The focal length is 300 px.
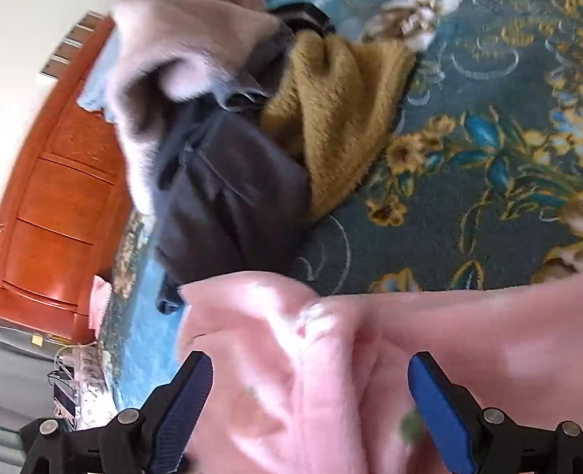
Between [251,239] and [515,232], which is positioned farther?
[251,239]

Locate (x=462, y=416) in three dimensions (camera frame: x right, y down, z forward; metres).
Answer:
(0.048, 0.049, 0.062)

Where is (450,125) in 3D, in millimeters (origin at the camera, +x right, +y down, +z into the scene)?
(128, -96, 211)

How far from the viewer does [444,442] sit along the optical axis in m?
0.064

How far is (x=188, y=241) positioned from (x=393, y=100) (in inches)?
9.01

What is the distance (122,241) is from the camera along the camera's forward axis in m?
1.071

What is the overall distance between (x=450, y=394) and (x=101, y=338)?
3.897ft

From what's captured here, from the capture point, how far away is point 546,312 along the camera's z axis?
0.282 feet

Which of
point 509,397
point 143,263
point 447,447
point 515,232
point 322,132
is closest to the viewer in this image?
point 447,447

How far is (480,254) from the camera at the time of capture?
16.3 cm

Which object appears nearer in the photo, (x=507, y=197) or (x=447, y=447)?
(x=447, y=447)

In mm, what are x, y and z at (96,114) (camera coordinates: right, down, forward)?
(-816, -538, 986)

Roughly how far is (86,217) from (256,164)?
1106 mm

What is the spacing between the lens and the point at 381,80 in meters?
0.259

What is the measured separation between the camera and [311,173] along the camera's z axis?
0.262 metres

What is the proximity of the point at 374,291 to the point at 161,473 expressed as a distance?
18.9cm

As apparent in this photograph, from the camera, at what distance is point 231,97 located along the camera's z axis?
10.83 inches

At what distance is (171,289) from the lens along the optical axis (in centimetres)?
42.5

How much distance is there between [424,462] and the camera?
98mm

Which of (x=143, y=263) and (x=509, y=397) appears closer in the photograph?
(x=509, y=397)

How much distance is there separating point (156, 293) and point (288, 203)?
47.5 cm

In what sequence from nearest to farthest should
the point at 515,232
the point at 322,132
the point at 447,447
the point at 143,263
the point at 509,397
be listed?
1. the point at 447,447
2. the point at 509,397
3. the point at 515,232
4. the point at 322,132
5. the point at 143,263

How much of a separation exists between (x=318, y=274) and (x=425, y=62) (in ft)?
0.816
